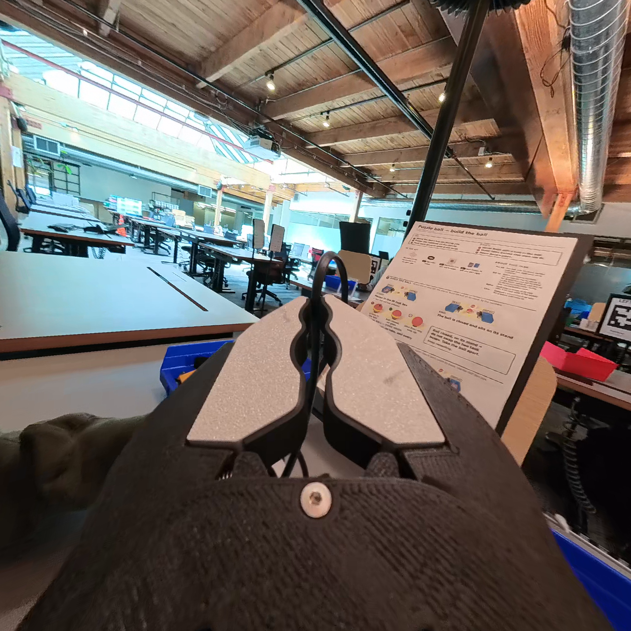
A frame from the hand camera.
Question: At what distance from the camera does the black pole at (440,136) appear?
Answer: About 77.9 cm

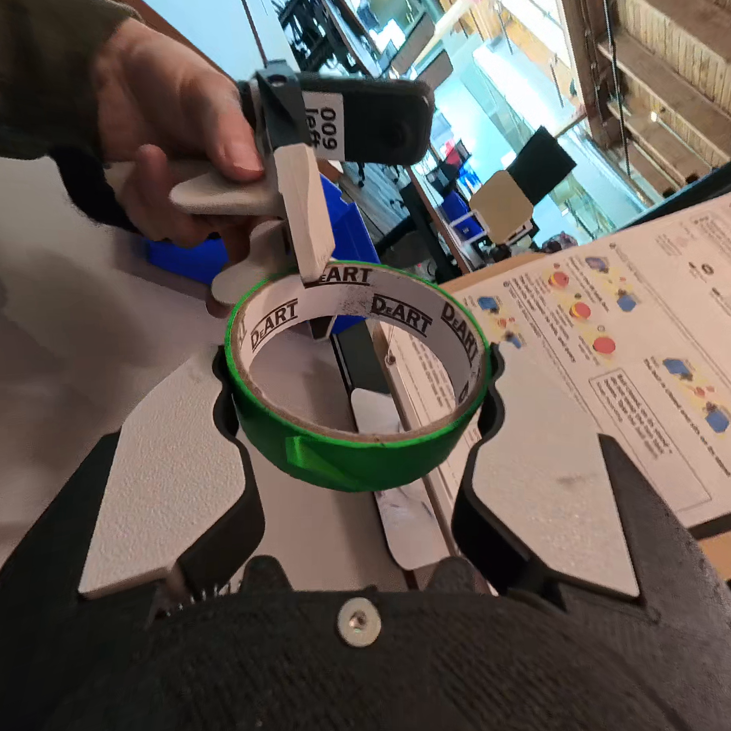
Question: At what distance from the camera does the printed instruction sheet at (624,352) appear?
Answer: About 37.0 cm

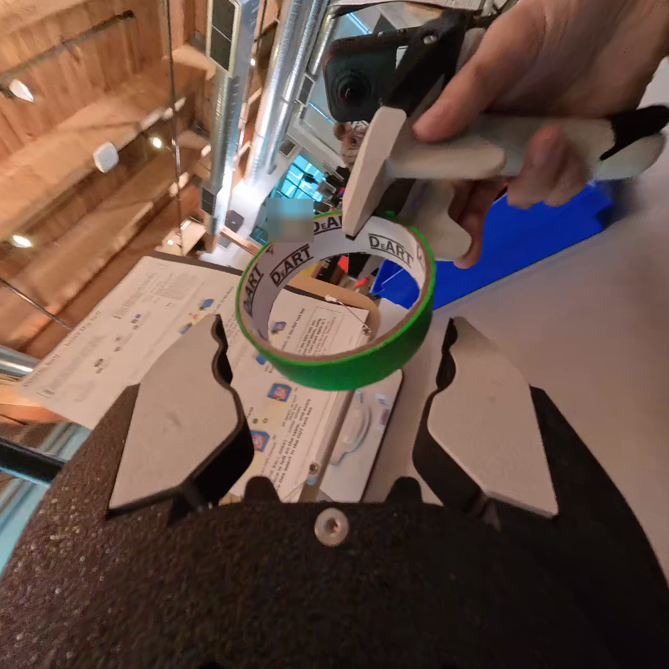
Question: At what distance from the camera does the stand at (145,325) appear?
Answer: About 43.3 cm

